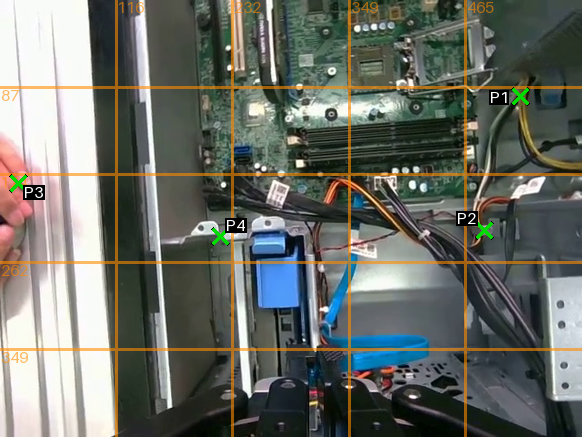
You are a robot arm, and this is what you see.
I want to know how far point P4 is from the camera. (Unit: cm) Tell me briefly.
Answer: It's 19.3 centimetres away.
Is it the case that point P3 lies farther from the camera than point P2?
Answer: yes
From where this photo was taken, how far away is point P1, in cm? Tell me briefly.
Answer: Point P1 sits about 29.6 centimetres away.
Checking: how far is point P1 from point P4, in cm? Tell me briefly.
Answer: Best guess: 27.5 centimetres.
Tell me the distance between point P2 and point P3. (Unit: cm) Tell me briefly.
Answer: ~43.9 centimetres
